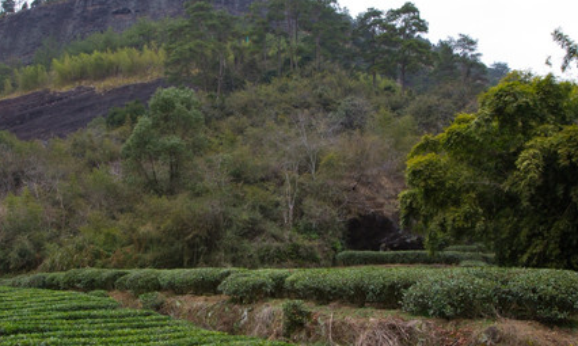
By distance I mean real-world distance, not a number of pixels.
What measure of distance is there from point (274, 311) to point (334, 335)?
217cm

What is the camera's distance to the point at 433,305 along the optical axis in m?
9.24

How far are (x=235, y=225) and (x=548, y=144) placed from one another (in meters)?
15.6

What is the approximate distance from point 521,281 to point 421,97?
33836mm

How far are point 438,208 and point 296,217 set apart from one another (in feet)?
43.5

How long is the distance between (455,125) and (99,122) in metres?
39.0

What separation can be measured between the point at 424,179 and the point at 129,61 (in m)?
52.9

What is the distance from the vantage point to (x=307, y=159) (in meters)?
28.7

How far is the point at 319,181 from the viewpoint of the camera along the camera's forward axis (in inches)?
1057

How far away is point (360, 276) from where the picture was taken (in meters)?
11.5

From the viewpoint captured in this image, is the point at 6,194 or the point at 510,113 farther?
the point at 6,194

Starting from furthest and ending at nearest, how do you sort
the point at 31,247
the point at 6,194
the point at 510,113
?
the point at 6,194, the point at 31,247, the point at 510,113

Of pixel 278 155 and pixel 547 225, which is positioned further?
pixel 278 155

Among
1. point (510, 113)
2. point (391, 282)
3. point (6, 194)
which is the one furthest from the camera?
point (6, 194)

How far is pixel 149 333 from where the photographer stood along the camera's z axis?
10791 millimetres

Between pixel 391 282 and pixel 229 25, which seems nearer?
pixel 391 282

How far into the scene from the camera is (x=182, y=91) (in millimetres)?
31600

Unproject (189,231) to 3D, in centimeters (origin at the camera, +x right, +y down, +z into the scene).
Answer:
(-497, 291, 2387)

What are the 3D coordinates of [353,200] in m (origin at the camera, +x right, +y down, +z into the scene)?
(3.77, 1.58, 27.81)

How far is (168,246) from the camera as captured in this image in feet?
80.0

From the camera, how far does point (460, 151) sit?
14.2 metres

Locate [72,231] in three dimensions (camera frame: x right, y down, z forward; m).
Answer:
(-13.44, 3.62, 29.78)

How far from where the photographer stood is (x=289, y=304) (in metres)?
11.1
